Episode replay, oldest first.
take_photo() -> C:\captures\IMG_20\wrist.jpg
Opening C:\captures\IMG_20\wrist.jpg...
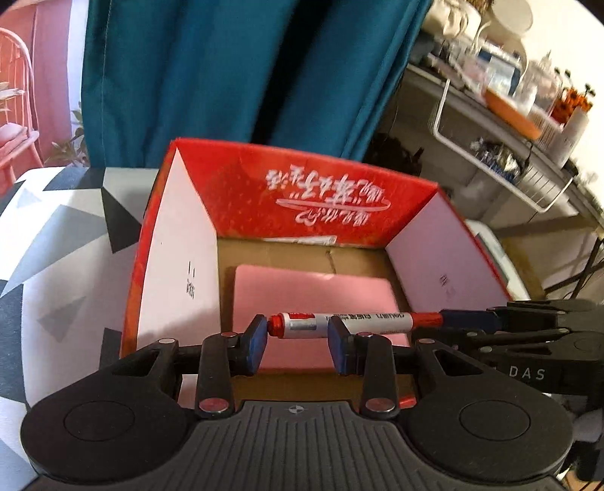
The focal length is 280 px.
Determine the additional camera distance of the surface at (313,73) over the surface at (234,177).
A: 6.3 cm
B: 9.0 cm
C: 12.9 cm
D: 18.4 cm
A: 6.3 cm
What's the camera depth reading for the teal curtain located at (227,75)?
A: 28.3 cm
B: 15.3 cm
A: 28.3 cm
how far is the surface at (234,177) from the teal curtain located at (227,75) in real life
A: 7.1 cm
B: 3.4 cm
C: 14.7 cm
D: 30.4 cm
C: 14.7 cm
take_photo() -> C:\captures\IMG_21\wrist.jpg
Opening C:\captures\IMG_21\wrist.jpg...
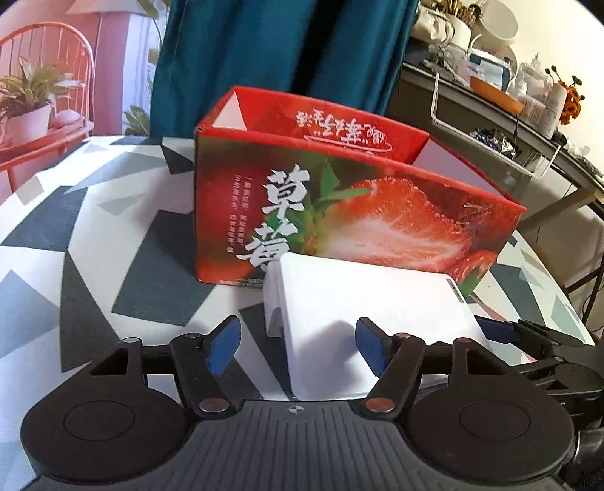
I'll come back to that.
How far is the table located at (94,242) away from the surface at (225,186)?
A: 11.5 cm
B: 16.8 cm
B: 16.8 cm
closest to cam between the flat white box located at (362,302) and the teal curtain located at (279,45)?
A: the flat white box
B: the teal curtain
A: the flat white box
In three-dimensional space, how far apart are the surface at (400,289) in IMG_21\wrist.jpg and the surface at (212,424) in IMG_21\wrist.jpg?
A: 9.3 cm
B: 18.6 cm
B: 18.6 cm
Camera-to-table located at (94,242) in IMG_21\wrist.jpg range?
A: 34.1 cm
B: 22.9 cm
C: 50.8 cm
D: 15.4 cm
B: 22.9 cm
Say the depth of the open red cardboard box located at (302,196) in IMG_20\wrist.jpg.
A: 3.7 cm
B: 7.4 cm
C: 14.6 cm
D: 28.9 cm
D: 28.9 cm
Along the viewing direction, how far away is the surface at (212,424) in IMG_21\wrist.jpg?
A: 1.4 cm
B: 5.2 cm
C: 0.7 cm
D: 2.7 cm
B: 5.2 cm
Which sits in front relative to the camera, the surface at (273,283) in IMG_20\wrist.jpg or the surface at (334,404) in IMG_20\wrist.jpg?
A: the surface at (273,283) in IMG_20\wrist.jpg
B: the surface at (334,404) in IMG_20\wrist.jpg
B: the surface at (334,404) in IMG_20\wrist.jpg
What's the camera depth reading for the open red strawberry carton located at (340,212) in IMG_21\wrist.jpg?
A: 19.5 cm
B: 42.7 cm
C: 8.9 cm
A: 19.5 cm
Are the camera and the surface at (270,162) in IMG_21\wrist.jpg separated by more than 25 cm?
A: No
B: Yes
A: No
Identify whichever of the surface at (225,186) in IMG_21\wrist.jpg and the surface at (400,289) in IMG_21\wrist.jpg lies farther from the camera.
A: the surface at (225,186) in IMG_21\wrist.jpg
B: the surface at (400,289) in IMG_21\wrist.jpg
B: the surface at (400,289) in IMG_21\wrist.jpg
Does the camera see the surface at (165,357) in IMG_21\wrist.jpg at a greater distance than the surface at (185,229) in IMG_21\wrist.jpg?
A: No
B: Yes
A: No
